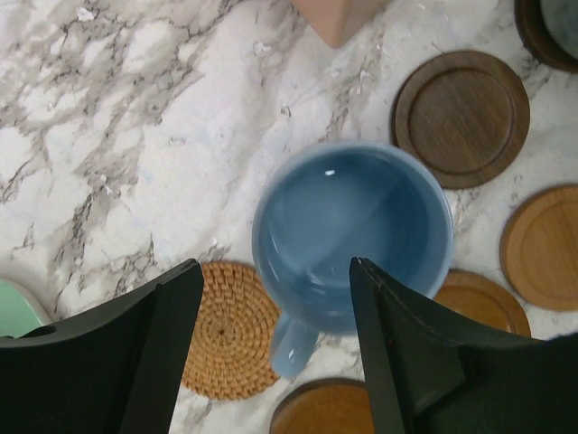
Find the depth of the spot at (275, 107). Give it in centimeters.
~24.1 centimeters
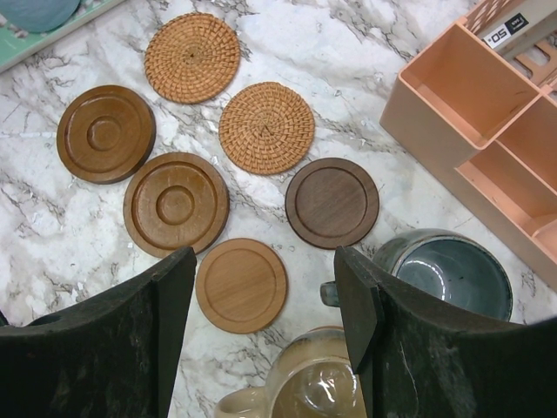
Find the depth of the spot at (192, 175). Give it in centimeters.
~34.8 centimeters
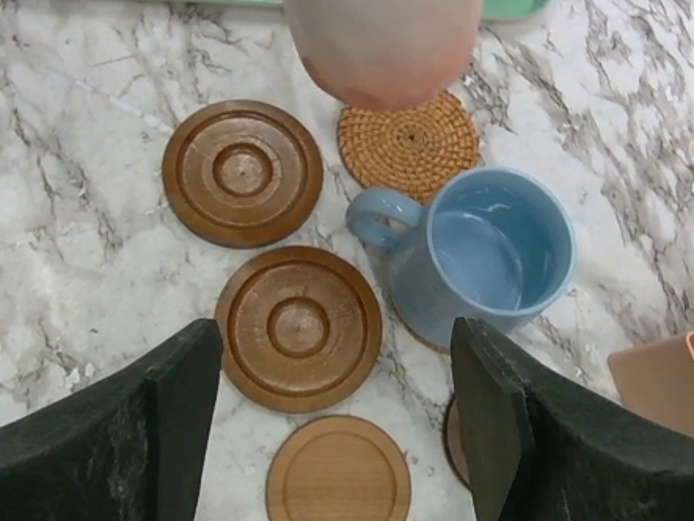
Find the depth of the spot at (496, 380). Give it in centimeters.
~10.3 centimeters
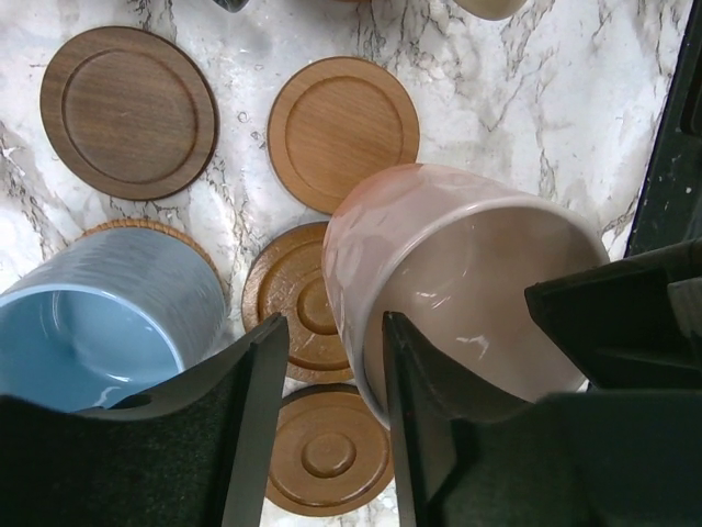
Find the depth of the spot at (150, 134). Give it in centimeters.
~23.5 centimeters
